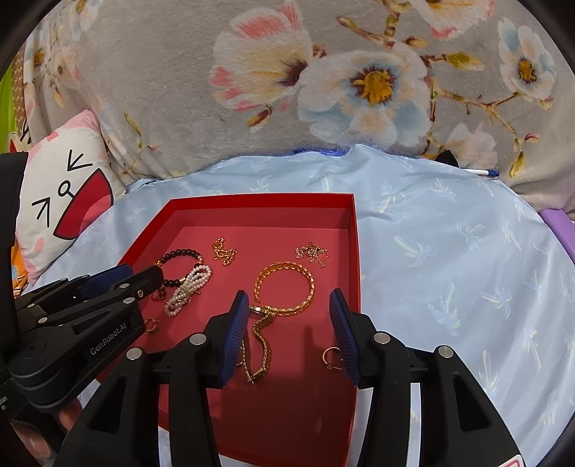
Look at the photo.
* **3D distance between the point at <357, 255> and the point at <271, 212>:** 0.130 meters
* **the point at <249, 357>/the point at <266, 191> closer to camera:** the point at <249, 357>
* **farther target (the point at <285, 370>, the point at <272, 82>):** the point at <272, 82>
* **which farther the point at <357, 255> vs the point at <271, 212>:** the point at <271, 212>
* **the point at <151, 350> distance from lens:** 0.169 meters
